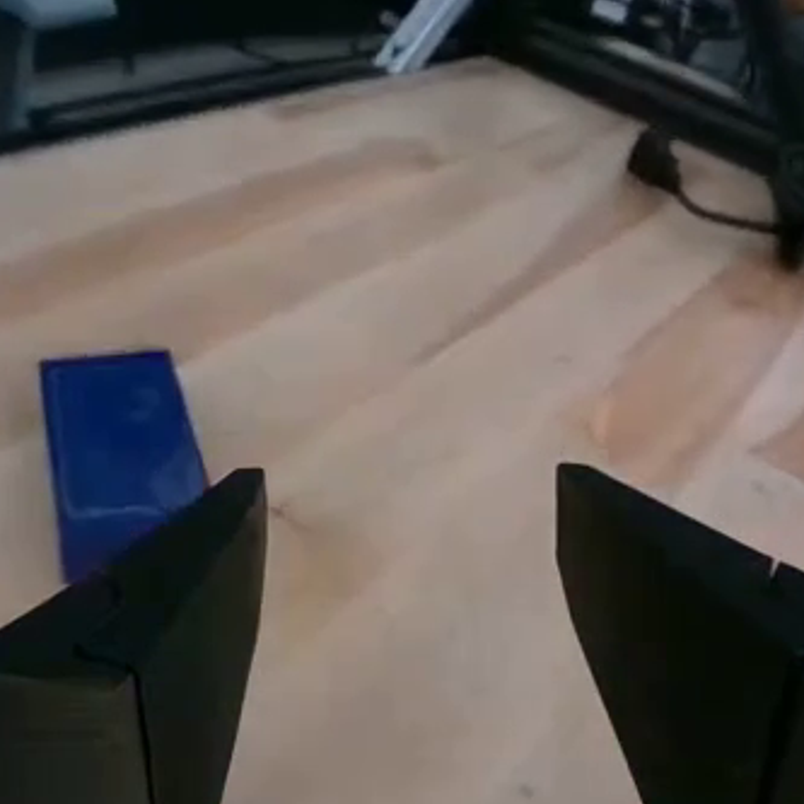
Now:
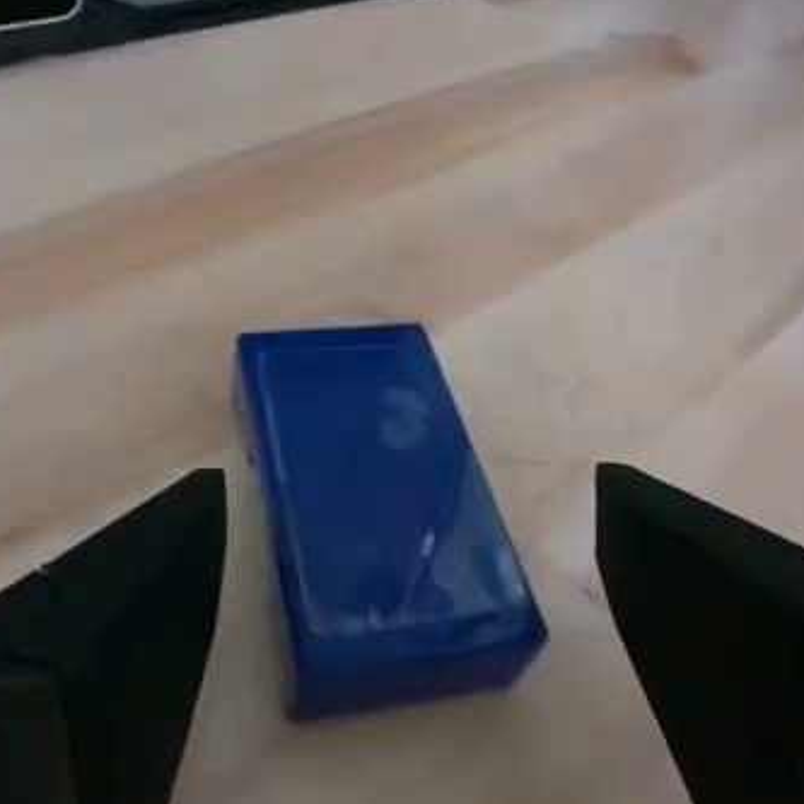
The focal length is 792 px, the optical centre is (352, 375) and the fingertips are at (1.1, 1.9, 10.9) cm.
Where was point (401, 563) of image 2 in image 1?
[131, 481]
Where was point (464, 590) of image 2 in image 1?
[166, 493]
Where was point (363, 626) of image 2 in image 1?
[101, 513]
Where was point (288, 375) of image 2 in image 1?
[70, 382]
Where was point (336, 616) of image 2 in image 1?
[84, 508]
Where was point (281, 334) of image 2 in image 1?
[69, 360]
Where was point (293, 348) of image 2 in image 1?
[76, 368]
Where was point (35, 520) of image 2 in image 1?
out of view
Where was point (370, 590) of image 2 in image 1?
[108, 495]
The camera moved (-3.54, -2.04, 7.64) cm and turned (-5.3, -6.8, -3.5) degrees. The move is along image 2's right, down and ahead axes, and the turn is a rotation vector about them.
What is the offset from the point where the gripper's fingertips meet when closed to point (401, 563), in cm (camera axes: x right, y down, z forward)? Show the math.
In image 1: (131, 481)
Lens distortion: small
With the camera's turn undone = (131, 481) rotated by (5.3, 6.8, 3.5) degrees = (227, 395)
Shift in x = 227 - 401 = -174 px
Pixels from centre = 227 - 352 = -125 px
Depth = (focal length × move right - pixels from centre × move ahead) / shift = (792 × (-3.54) - (-125) × 7.64) / (-174) = (-2803.68 - (-955)) / (-174) = -1848.68 / (-174) = 10.6 cm
Right of the camera = (x - centre x) × depth / focal length = (401 - 352) × 10.6 / 792 = 0.7 cm
Down from the camera = (y - centre y) × depth / focal length = (563 - 375) × 10.6 / 792 = 2.5 cm
Offset = (right, down, depth) - fingertips = (0.7, 2.5, 10.6) - (1.1, 1.9, 10.9) = (-0.4, 0.6, -0.3) cm
Between the fingers? yes
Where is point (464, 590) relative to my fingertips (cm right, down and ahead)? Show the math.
In image 1: (166, 493)
Lens distortion: small
With the camera's turn undone = (166, 493) rotated by (5.3, 6.8, 3.5) degrees = (260, 409)
Shift in x = 260 - 464 = -204 px
Pixels from centre = 260 - 352 = -92 px
Depth = (focal length × move right - pixels from centre × move ahead) / shift = (792 × (-3.54) - (-92) × 7.64) / (-204) = (-2803.68 - (-702.88)) / (-204) = -2100.8 / (-204) = 10.3 cm
Right of the camera = (x - centre x) × depth / focal length = (464 - 352) × 10.3 / 792 = 1.5 cm
Down from the camera = (y - centre y) × depth / focal length = (590 - 375) × 10.3 / 792 = 2.8 cm
Offset = (right, down, depth) - fingertips = (1.5, 2.8, 10.3) - (1.1, 1.9, 10.9) = (0.4, 0.9, -0.6) cm
Between the fingers? yes
